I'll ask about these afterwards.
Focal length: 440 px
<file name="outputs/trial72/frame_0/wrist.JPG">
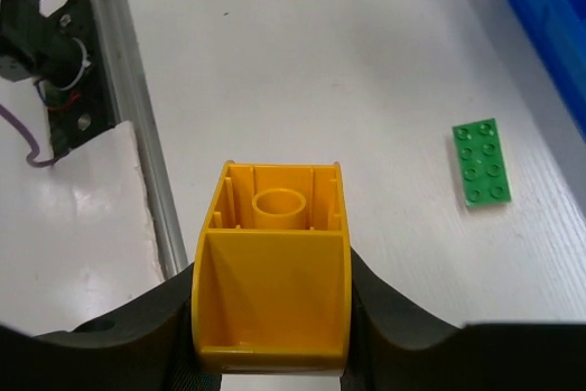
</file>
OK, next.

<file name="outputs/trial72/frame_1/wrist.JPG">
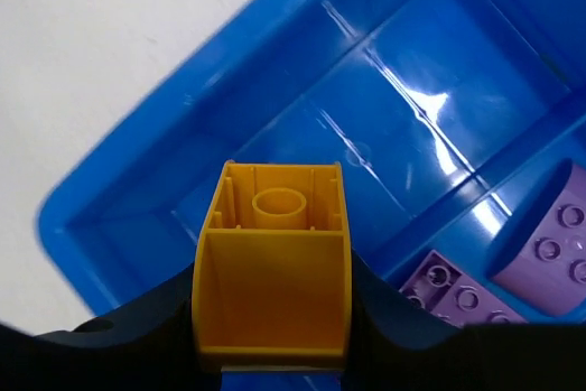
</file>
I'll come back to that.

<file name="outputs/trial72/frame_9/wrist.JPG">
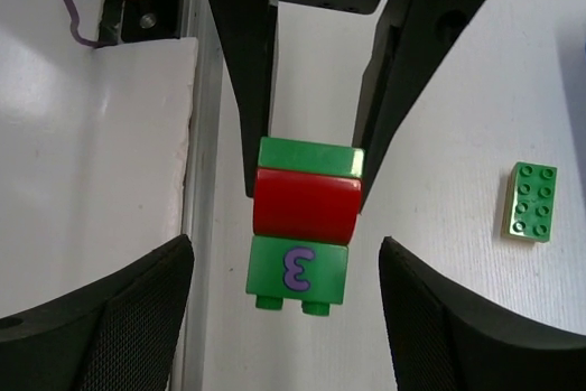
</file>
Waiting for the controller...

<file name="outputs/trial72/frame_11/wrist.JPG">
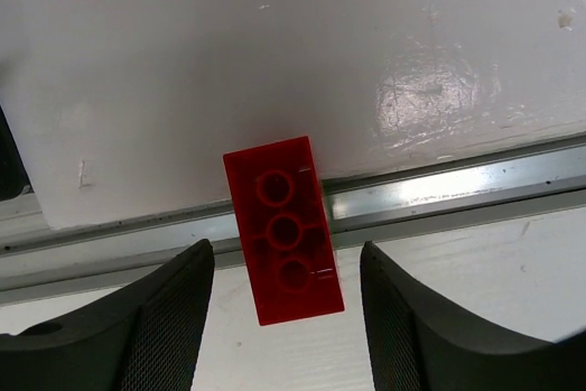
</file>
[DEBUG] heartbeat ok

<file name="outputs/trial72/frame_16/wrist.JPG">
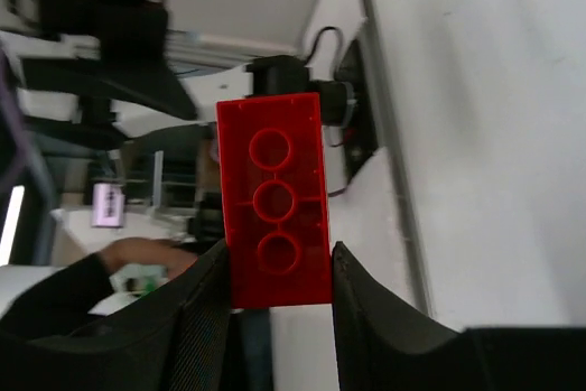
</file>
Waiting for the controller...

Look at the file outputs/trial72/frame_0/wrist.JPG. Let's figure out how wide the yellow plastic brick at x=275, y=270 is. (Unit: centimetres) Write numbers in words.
three centimetres
